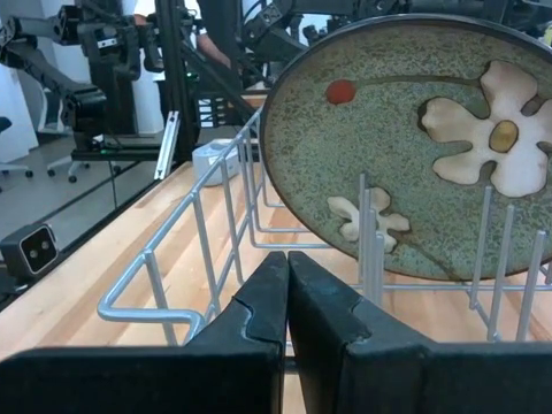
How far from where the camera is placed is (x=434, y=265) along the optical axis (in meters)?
0.31

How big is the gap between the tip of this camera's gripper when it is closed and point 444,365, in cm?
7.4

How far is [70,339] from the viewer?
1.054ft

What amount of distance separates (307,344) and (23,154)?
4.76 m

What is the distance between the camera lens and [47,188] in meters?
3.29

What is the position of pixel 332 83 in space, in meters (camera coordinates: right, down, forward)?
(0.036, -0.079, 0.240)

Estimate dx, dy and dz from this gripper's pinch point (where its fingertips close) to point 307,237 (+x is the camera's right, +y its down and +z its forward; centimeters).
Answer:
(3.3, 2.0, 36.7)

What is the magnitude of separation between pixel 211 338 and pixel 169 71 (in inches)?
30.01

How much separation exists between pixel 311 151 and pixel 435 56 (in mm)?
106

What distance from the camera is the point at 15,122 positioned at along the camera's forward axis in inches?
148.97

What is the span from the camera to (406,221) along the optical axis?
0.29m

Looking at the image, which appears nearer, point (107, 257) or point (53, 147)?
point (107, 257)

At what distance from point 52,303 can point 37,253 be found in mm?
69

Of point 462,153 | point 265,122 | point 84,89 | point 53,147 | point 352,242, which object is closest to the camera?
point 462,153

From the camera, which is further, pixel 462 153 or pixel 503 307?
pixel 503 307

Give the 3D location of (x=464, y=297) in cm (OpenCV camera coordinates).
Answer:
(17.5, 8.4, 35.6)

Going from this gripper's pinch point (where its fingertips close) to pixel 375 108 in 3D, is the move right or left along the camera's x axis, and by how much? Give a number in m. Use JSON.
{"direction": "right", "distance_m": 0.058}

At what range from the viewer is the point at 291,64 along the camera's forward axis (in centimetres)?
23.9

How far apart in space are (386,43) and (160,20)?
61.8 centimetres

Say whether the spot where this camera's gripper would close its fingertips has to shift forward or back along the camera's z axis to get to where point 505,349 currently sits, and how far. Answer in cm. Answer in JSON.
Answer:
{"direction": "back", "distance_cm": 7.3}

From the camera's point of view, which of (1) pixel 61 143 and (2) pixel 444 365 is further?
(1) pixel 61 143

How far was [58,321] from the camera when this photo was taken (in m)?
0.34

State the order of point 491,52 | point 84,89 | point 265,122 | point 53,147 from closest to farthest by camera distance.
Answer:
point 491,52 < point 265,122 < point 84,89 < point 53,147

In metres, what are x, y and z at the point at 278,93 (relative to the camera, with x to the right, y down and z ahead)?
(0.002, -0.078, 0.257)

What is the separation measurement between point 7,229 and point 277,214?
2732 mm

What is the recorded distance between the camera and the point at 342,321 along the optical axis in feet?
0.22

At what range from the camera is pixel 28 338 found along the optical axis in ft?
1.06
